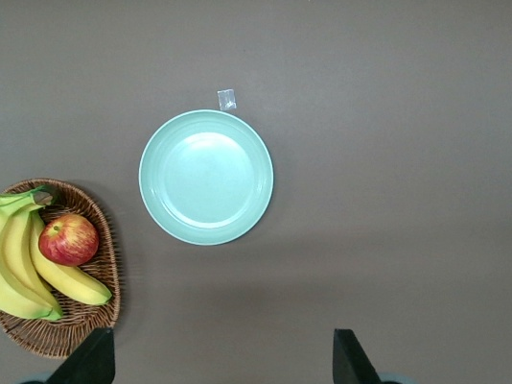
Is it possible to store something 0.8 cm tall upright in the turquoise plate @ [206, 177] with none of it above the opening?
yes
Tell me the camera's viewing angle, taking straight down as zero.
about 5°
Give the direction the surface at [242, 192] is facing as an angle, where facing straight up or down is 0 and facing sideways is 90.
about 3°
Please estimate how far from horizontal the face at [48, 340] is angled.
about 29°
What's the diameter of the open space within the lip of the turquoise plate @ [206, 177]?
about 18.5 cm
